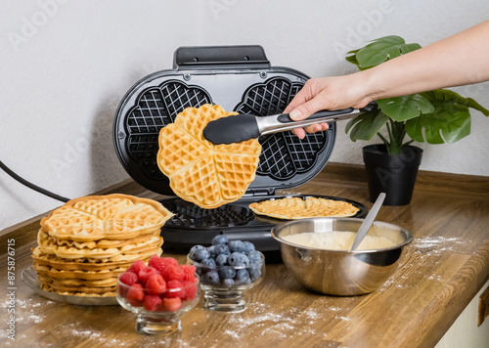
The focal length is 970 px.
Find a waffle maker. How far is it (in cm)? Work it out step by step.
Position in the image: (233, 93)
Edges: (155, 73), (356, 216)
Apparent size = sqrt((356 - 155)^2 + (216 - 73)^2) = 247 px
Actual size ≈ 43.4 cm
Distance from the camera = focal length * actual size / apparent size = 970 * 43.4 / 247 = 170.4 cm
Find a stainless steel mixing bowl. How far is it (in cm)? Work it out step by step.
Position in the image: (340, 261)
Edges: (282, 253), (398, 260)
Apparent size = sqrt((398 - 282)^2 + (260 - 253)^2) = 116 px
Actual size ≈ 16.5 cm
Distance from the camera = focal length * actual size / apparent size = 970 * 16.5 / 116 = 138.0 cm
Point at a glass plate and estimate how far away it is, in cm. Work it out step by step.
Position in the image: (70, 299)
Edges: (21, 277), (116, 304)
Apparent size = sqrt((116 - 21)^2 + (304 - 277)^2) = 99 px
Actual size ≈ 14.5 cm
Distance from the camera = focal length * actual size / apparent size = 970 * 14.5 / 99 = 142.1 cm
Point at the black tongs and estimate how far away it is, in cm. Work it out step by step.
Position in the image: (272, 123)
Edges: (203, 133), (377, 106)
Apparent size = sqrt((377 - 203)^2 + (133 - 106)^2) = 176 px
Actual size ≈ 27.2 cm
Distance from the camera = focal length * actual size / apparent size = 970 * 27.2 / 176 = 149.9 cm
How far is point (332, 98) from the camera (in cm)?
157.9
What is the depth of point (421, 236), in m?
1.681
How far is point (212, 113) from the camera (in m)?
1.619
